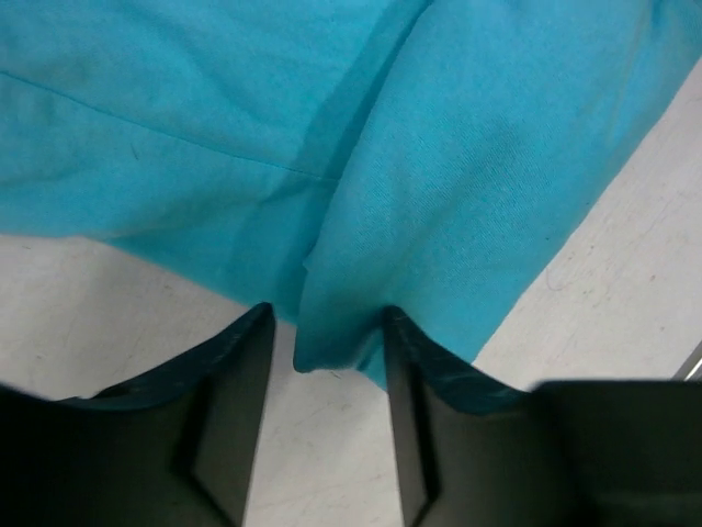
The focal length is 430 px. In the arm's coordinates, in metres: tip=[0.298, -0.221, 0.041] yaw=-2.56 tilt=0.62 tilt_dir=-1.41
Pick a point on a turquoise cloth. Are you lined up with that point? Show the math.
Turquoise cloth: pixel (332, 159)
Going straight down, the gripper lands at: (327, 316)
Offset right in the picture ≈ 0.007 m
Offset up in the picture ≈ 0.052 m
Picture right, in the arm's axes = (cos(yaw), sin(yaw)) = (cos(-2.56), sin(-2.56)) = (-0.836, -0.549)
Picture up, in the arm's axes = (-sin(yaw), cos(yaw)) = (0.549, -0.836)
Move = offset right * picture right + offset up * picture up = 0.007 * (-0.836, -0.549) + 0.052 * (0.549, -0.836) = (0.023, -0.047) m
Target = tip + move = (0.298, -0.221) + (0.023, -0.047) = (0.321, -0.268) m
Distance to move = sqrt(0.023^2 + (-0.047)^2) = 0.052 m
Lined up (within 0.02 m)? 0.052 >= 0.02, so no
